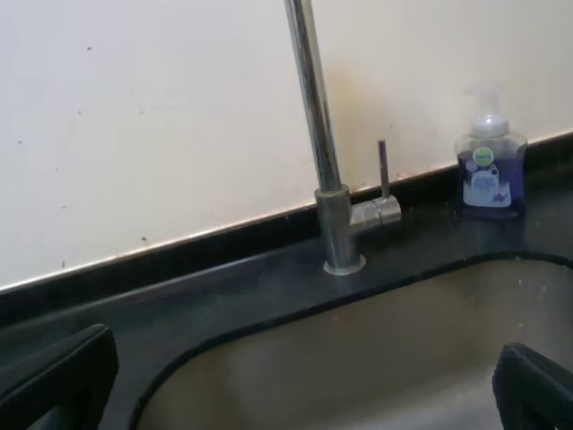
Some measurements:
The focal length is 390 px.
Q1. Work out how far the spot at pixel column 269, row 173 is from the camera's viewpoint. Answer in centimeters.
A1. 49.6 cm

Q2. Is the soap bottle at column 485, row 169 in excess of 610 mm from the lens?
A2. No

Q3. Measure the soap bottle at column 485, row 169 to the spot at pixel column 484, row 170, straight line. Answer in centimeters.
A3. 0.2 cm

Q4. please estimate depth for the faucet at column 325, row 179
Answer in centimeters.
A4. 40.2 cm

